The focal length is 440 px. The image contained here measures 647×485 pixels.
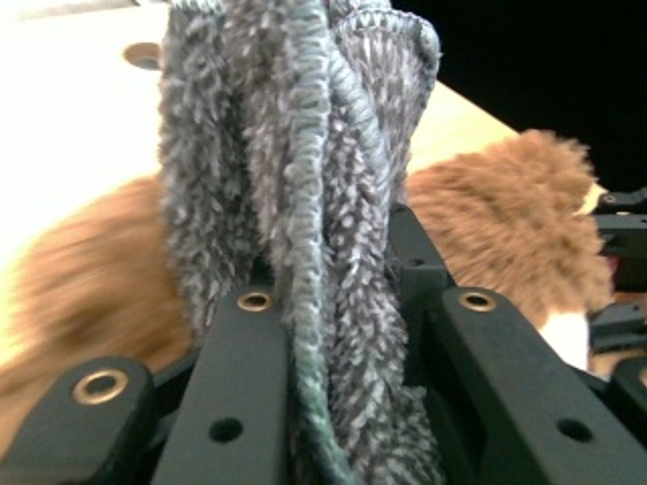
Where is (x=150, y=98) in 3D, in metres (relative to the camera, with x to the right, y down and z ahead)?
(-0.135, -0.113, 0.337)

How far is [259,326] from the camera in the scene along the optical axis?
7.1 centimetres

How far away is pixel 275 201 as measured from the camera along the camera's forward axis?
0.080 m

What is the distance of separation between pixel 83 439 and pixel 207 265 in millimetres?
49

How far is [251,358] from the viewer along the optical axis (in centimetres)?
6.3

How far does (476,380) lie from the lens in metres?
0.062

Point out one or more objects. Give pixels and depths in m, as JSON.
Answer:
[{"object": "fuzzy grey knit cloth", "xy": [310, 203], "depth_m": 0.076}]

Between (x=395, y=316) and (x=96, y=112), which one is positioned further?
(x=96, y=112)

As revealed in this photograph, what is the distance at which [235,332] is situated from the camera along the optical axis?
0.069 meters

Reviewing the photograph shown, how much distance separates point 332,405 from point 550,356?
0.112 feet

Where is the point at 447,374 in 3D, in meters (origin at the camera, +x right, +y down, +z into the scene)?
(0.021, 0.022, 0.074)

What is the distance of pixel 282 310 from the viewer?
0.076 metres

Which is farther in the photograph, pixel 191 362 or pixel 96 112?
pixel 96 112

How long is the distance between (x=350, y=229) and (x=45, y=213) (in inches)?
9.24

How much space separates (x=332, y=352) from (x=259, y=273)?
0.085ft

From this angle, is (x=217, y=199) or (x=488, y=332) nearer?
(x=488, y=332)

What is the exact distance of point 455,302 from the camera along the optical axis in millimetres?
76

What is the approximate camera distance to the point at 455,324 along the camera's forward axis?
0.071 meters
